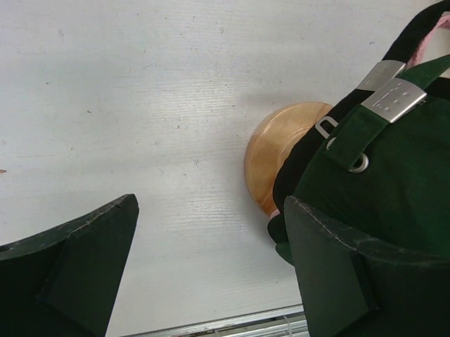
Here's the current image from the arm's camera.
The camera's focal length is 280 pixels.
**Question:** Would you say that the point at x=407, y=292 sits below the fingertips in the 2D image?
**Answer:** Yes

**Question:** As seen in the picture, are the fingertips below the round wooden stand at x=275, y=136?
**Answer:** Yes

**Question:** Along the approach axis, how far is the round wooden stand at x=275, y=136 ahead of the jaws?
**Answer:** 0.147 m

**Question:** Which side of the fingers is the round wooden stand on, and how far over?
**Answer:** Right by 0.068 m

